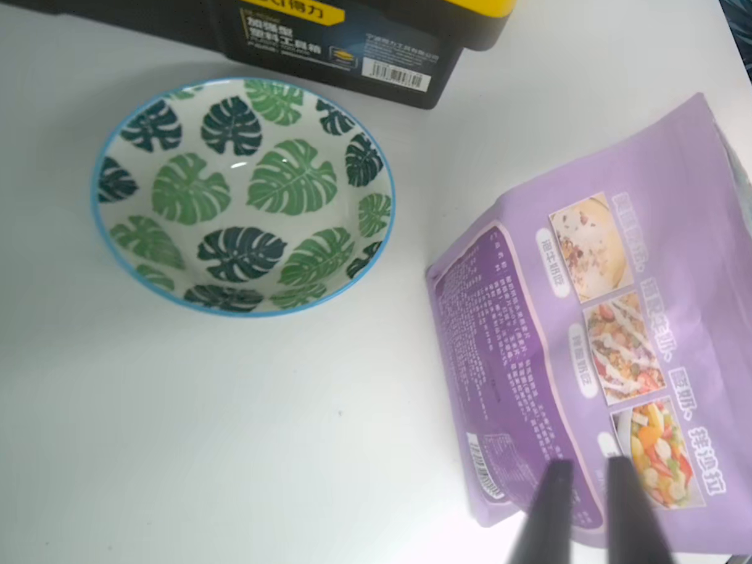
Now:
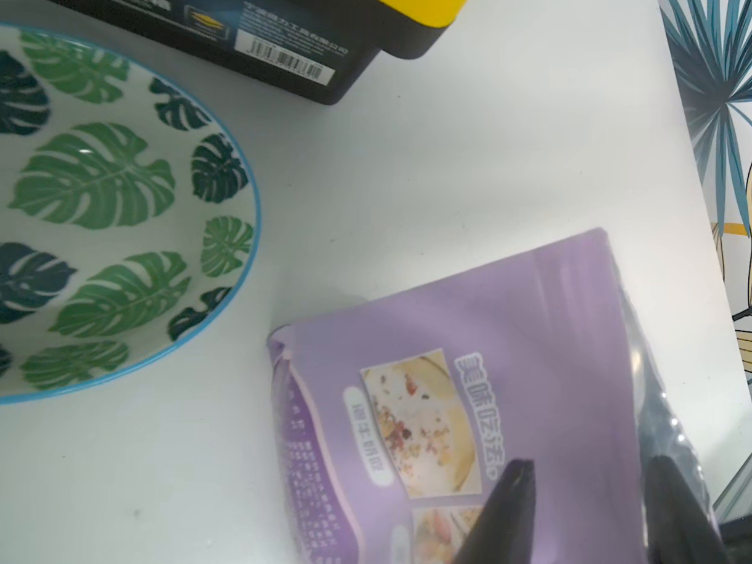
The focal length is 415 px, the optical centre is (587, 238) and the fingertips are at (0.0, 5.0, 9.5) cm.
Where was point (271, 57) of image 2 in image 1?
[386, 75]
